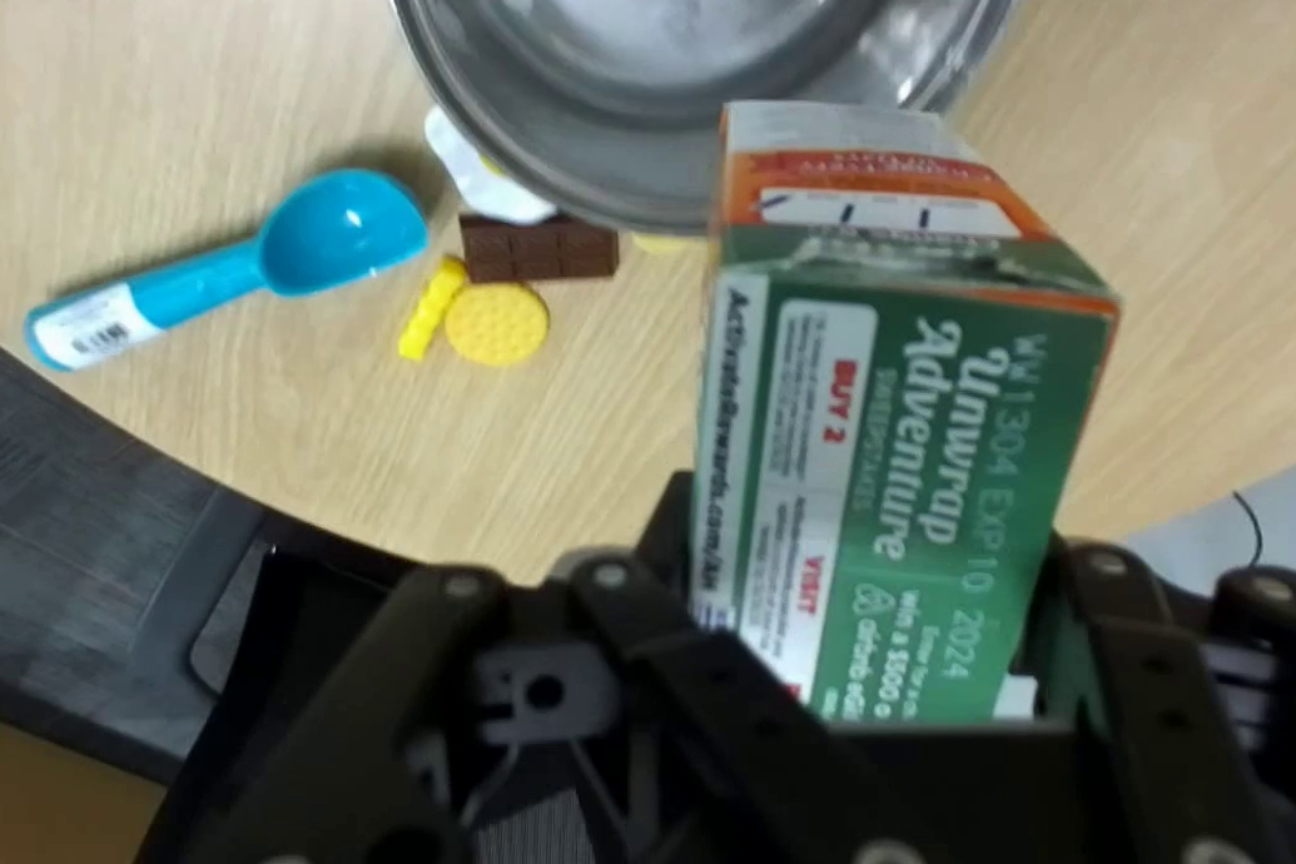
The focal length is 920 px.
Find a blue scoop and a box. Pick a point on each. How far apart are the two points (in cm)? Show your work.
Blue scoop: at (343, 229), depth ≈ 37.6 cm
Box: at (912, 317), depth ≈ 10.9 cm
Gap across the image ≈ 17.0 cm
Depth gap = 37.6 − 10.9 = 26.7 cm
Straight-line distance = √(gap across the image² + depth gap²) = √(17.0² + 26.7²) = 31.7 cm
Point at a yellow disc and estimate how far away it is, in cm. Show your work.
Position in the image: (493, 323)
Edges: (445, 324), (547, 324)
Size in pixels = 547 − 445 = 102 px
Actual size ≈ 4.7 cm
Depth = focal length × actual size / size in pixels = 920 × 4.7 / 102 = 42.4 cm
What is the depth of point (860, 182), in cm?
14.4
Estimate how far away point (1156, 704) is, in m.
0.092
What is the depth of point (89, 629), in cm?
166.9
